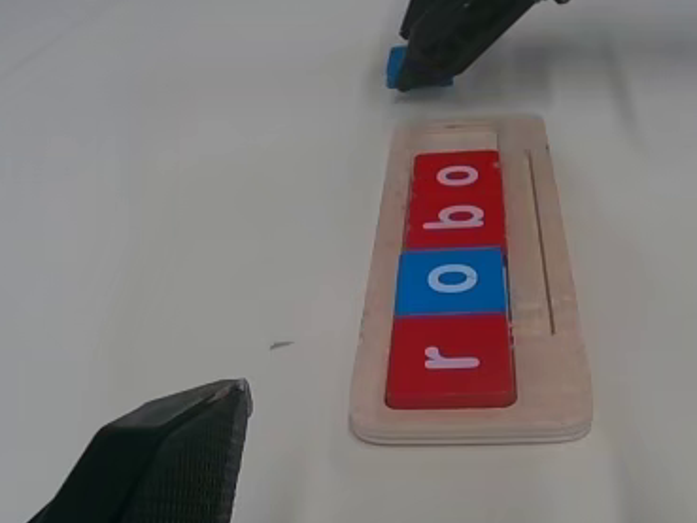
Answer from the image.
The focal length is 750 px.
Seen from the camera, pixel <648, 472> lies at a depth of 15.6 centimeters.
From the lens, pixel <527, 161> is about 26.3 centimeters away.
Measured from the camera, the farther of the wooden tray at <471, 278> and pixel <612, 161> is pixel <612, 161>.
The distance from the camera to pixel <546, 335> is 19.0 centimeters.
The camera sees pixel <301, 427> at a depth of 18.2 centimeters.
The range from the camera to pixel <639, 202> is 24.1 centimeters.
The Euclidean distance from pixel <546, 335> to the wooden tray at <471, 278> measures 2.8 centimeters.
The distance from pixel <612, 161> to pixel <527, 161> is 3.2 centimeters.
